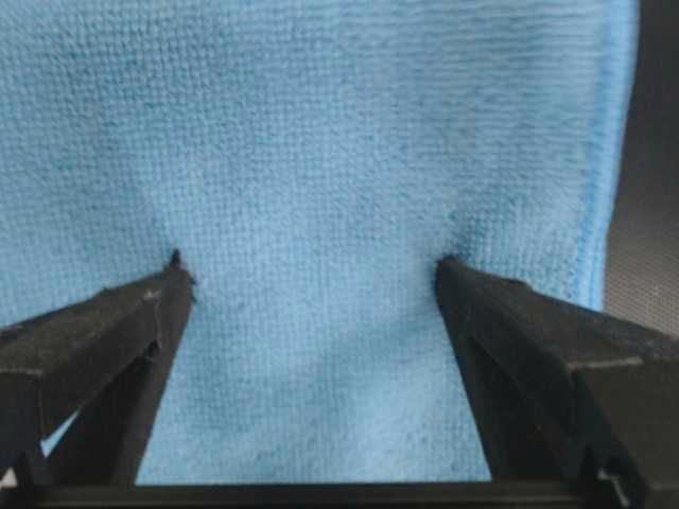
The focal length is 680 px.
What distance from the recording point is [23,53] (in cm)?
14.2

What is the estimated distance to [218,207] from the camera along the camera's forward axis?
150 mm

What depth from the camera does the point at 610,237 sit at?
16.2 cm

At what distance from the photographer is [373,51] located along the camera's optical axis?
0.14 m

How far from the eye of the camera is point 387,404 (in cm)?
16.5

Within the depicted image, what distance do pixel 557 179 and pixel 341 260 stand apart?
0.05m

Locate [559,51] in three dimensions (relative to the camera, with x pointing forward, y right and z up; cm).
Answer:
(13.9, 4.8, 4.1)

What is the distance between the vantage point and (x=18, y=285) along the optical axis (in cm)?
16.3

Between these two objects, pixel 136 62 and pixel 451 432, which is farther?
pixel 451 432

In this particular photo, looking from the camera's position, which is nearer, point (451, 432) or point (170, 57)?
point (170, 57)

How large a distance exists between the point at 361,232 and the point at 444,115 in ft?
0.10

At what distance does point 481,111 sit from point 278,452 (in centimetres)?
9.6

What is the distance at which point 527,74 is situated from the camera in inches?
5.54

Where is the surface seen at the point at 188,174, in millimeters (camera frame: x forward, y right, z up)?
(147, -30, 17)

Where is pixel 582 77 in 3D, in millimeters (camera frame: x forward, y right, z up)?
(141, 54, 36)

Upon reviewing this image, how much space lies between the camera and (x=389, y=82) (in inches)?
5.57

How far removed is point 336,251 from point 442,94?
41 millimetres

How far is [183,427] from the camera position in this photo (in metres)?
0.17

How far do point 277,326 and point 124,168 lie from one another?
0.05 metres

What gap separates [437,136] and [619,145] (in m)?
0.04
